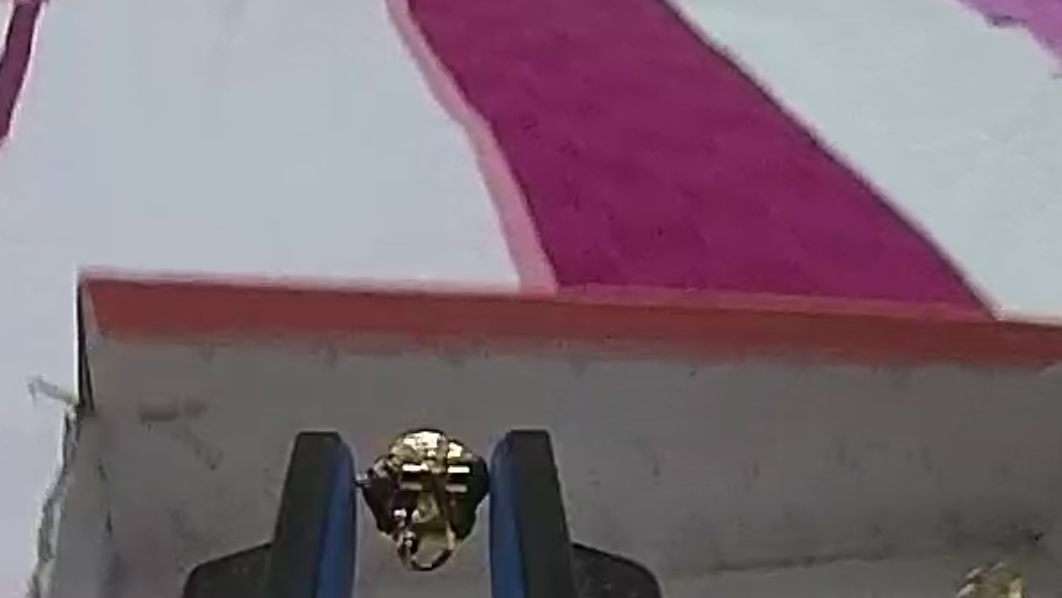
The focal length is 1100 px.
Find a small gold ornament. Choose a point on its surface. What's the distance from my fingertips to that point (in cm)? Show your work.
Where the fingertips would meet: at (412, 488), depth ≈ 13.1 cm
Small gold ornament: at (427, 486), depth ≈ 12.1 cm
Ahead = object depth - fingertip depth = 12.1 - 13.1 = -1.0 cm
Right of the fingertips ≈ 0.2 cm
Down from the fingertips ≈ -0.3 cm
Straight-line distance = √(ahead² + right² + down²) = √((-1.0)² + 0.2² + (-0.3)²) = 1.1 cm
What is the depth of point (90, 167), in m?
0.41
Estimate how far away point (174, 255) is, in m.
0.37
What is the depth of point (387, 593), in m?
0.25
